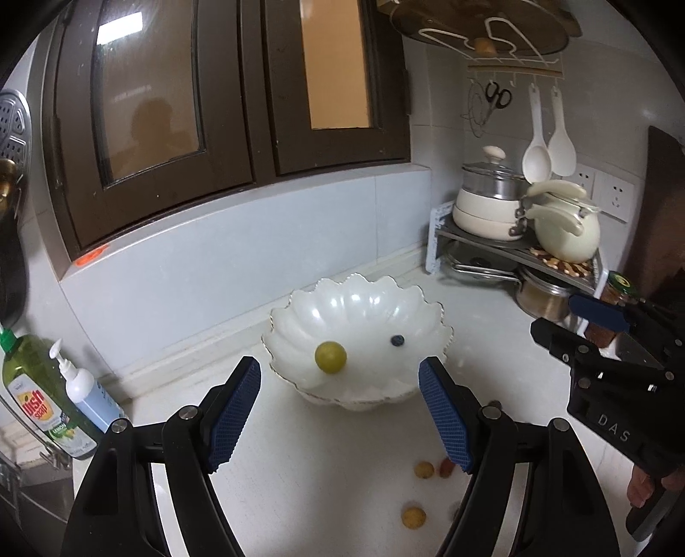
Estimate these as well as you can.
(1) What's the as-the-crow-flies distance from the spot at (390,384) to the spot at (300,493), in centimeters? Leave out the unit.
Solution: 19.9
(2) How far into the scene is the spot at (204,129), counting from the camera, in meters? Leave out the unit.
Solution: 0.328
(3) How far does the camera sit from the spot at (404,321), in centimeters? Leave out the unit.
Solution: 45.7
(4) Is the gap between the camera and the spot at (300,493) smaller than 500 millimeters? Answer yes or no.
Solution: yes
